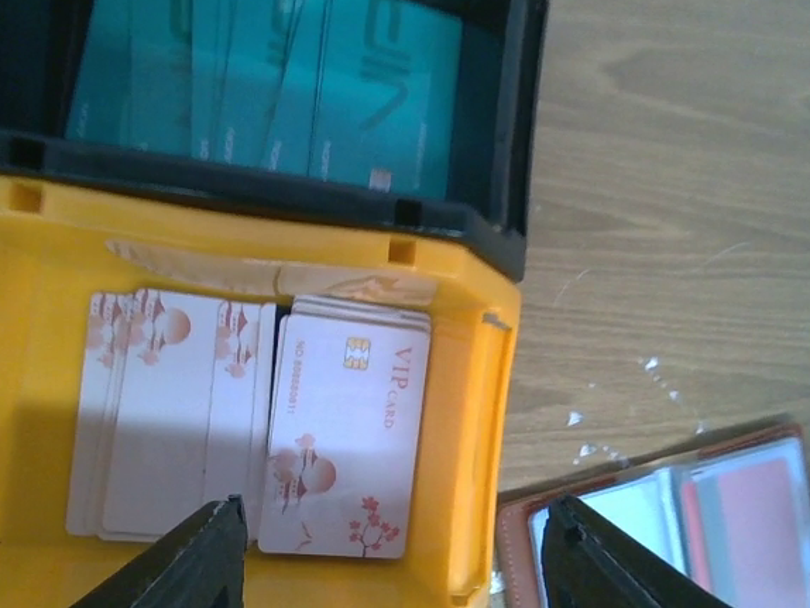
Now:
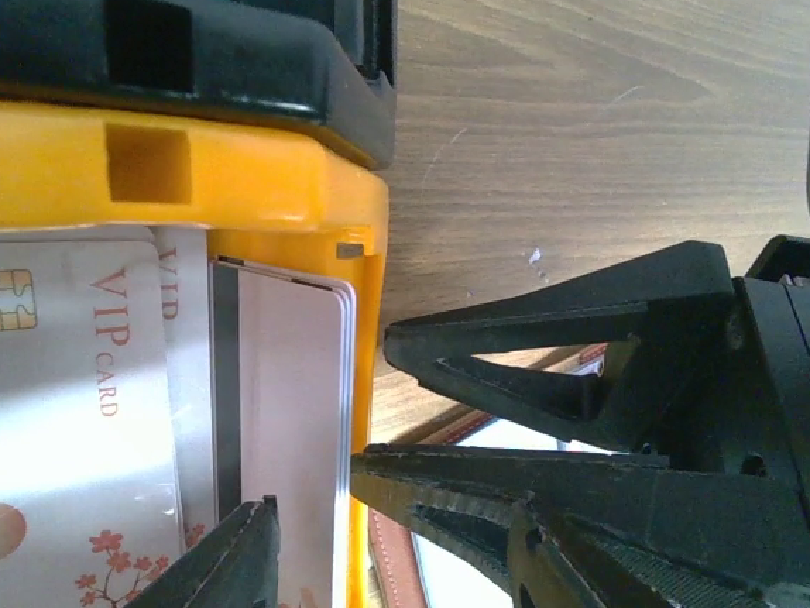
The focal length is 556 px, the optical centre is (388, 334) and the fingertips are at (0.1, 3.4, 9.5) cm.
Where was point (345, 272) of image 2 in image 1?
[486, 335]
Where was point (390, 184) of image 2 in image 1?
[526, 297]
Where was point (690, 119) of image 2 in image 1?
[807, 267]
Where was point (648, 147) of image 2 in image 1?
[761, 288]
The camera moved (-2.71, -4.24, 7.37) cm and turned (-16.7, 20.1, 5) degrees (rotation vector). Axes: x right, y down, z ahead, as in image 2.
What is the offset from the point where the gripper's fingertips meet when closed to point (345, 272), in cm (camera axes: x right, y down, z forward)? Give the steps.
Match in image 1: (486, 335)
Lens distortion: small
Corrected for the turn = (486, 335) rotated by (16.7, -20.1, -5) degrees = (280, 166)
Shift in y = 166 - 272 = -106 px
Pixels from centre = 166 - 334 = -168 px
Depth = (focal length * move down - pixels from centre * move ahead) / shift = (556 * (-4.24) - (-168) * 7.37) / (-106) = (-2357.44 - (-1238.16)) / (-106) = -1119.28 / (-106) = 10.6 cm
Right of the camera = (x - centre x) * depth / focal length = (345 - 388) * 10.6 / 556 = -0.8 cm
Down from the camera = (y - centre y) * depth / focal length = (272 - 334) * 10.6 / 556 = -1.2 cm
From the fingertips = (right, down, depth) - fingertips = (-0.8, -1.2, 10.6) - (0.1, 3.4, 9.5) = (-0.9, -4.6, 1.1) cm
Between the fingers? no
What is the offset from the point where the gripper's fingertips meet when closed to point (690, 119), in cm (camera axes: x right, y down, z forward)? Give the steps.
Match in image 1: (807, 267)
Lens distortion: small
Corrected for the turn = (807, 267) rotated by (16.7, -20.1, -5) degrees = (564, 92)
Shift in x = 564 - 690 = -126 px
Pixels from centre = 564 - 388 = 176 px
Depth = (focal length * move right - pixels from centre * move ahead) / shift = (556 * (-2.71) - 176 * 7.37) / (-126) = (-1506.76 - 1297.12) / (-126) = -2803.88 / (-126) = 22.3 cm
Right of the camera ≈ 12.3 cm
Down from the camera ≈ -8.8 cm
From the fingertips = (right, down, depth) - fingertips = (12.3, -8.8, 22.3) - (0.1, 3.4, 9.5) = (12.2, -12.2, 12.8) cm
Between the fingers? no
